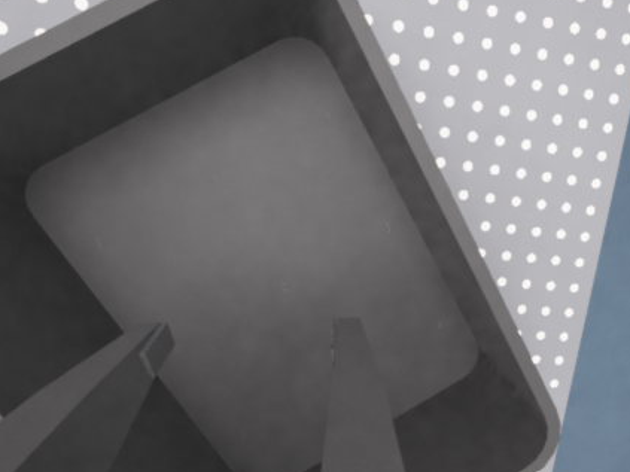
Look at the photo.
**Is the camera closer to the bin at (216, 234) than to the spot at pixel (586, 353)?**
Yep

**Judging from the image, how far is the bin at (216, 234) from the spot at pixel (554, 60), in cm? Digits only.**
24.5

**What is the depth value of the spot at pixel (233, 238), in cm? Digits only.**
23.6

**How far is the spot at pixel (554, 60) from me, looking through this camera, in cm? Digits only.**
21.2

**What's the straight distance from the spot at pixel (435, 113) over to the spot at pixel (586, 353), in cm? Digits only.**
120.4

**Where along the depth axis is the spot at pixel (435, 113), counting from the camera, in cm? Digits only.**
22.1

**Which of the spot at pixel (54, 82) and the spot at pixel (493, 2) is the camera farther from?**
spot at pixel (493, 2)

